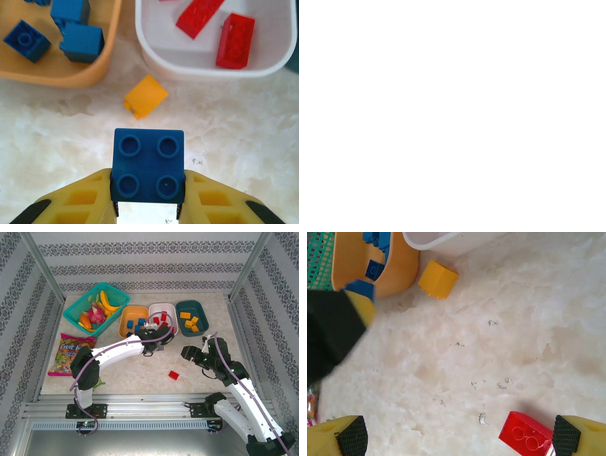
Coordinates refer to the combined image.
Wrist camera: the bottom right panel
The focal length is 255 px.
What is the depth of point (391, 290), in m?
0.393
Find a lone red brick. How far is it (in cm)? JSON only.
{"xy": [527, 438], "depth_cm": 24.4}
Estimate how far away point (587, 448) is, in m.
0.071
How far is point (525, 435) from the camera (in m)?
0.245
